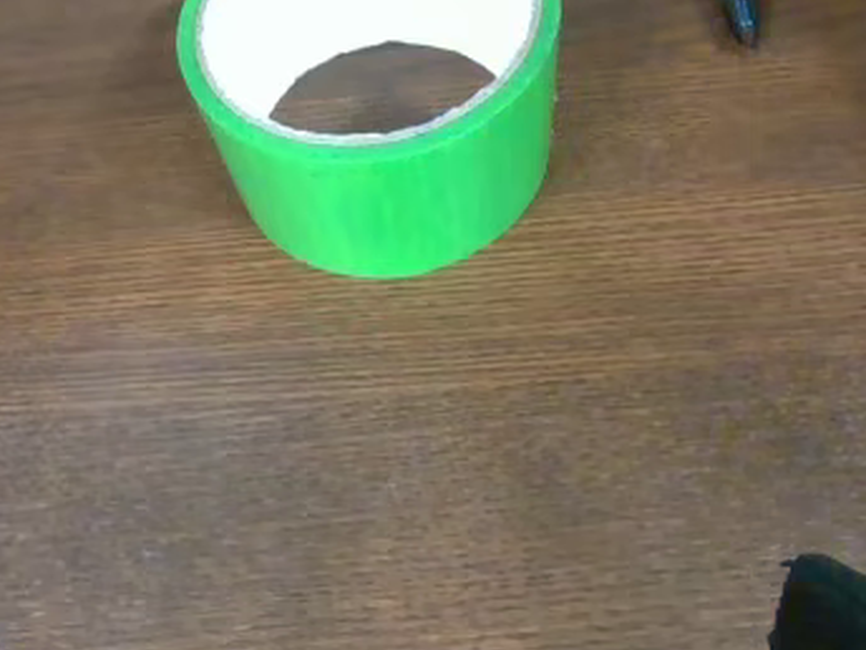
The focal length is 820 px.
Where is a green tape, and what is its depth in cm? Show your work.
Pixel: (378, 205)
Edges: (187, 80), (555, 80)
Apparent size = 555 - 187 = 368 px
Real size: about 8.1 cm
Distance from the camera = focal length * real size / apparent size = 820 * 8.1 / 368 = 18.0 cm
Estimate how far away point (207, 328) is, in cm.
21.1
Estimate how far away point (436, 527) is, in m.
0.181
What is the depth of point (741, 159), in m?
0.215
